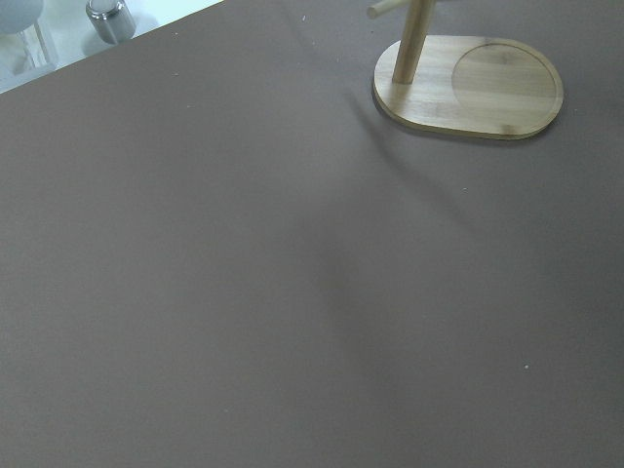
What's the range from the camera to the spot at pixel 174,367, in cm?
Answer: 42.7 cm
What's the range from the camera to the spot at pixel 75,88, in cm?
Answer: 53.7 cm
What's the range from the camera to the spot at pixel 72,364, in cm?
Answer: 42.9 cm
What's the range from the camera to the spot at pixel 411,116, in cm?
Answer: 51.4 cm
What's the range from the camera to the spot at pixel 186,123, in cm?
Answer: 52.0 cm
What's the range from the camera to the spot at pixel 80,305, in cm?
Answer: 44.8 cm
